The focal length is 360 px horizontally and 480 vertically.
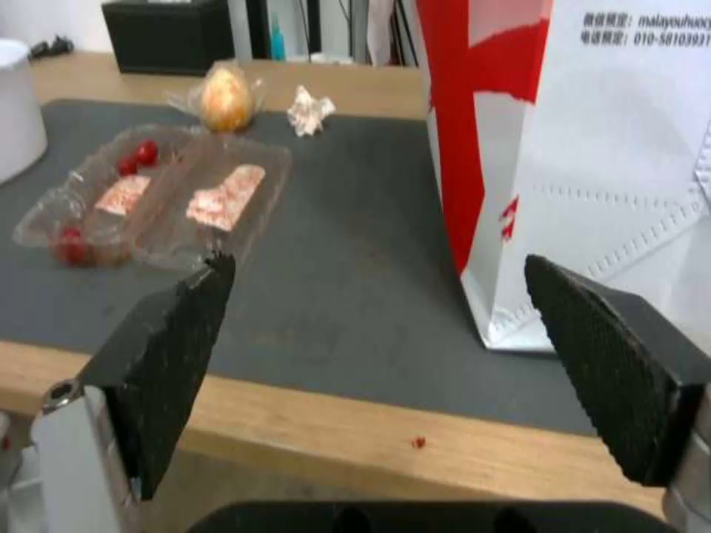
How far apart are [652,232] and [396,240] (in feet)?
0.651

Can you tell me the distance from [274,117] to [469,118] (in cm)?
40.1

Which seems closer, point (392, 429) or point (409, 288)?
point (392, 429)

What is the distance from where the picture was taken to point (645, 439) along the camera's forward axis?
7.9 centimetres

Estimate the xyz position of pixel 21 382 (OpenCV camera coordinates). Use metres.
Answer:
(-0.239, 0.065, 0.257)

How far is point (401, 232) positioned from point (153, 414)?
0.304 meters

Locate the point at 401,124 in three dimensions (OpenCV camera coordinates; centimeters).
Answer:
(6.8, -15.6, 54.5)

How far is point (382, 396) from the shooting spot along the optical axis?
249 millimetres

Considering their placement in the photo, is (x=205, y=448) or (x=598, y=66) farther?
(x=205, y=448)

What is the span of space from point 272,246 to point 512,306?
0.717 ft

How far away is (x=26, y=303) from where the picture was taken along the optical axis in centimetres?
30.4

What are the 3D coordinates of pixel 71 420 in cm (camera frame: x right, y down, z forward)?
(-5.0, 2.1, 6.3)

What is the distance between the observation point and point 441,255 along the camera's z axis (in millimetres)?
340

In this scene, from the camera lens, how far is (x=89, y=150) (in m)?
0.497

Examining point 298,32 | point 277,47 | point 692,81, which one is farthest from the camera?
point 298,32

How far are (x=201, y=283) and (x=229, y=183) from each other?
1.074 feet

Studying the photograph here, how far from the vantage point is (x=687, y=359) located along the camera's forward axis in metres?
0.076

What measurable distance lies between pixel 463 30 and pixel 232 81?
0.385 m

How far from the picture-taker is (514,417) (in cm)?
23.8

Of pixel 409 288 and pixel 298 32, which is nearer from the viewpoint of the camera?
pixel 409 288

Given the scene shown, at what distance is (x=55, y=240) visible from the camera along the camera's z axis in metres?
0.329

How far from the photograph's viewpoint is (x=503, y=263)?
243 mm

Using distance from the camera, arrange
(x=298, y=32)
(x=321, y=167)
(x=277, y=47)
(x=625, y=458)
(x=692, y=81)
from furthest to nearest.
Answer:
(x=298, y=32) > (x=277, y=47) > (x=321, y=167) > (x=692, y=81) > (x=625, y=458)
